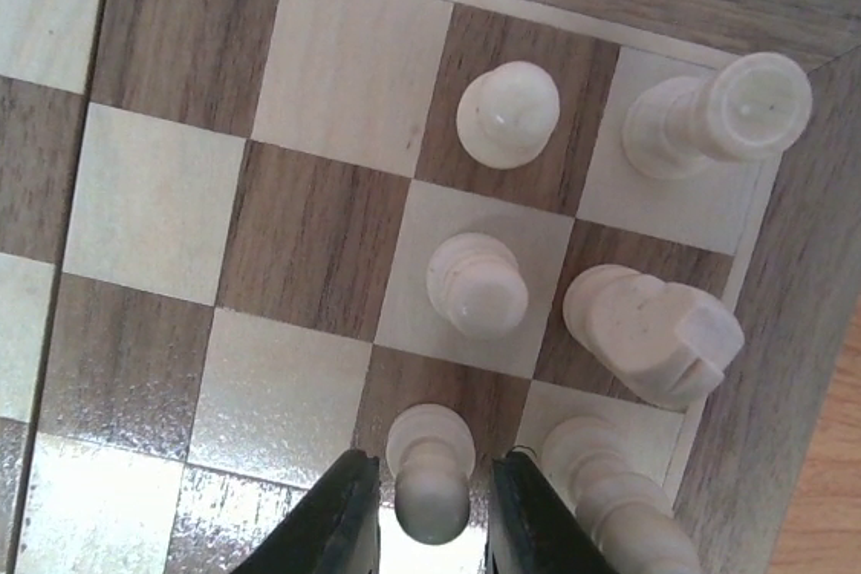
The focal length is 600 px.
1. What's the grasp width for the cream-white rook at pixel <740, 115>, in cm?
1.1 cm wide.
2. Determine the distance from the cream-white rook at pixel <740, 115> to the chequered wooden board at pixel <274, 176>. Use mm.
It comes to 73 mm.
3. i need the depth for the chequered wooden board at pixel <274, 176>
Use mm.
105 mm, roughly.
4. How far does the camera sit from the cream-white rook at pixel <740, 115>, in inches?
Roughly 2.9 in from the viewpoint.
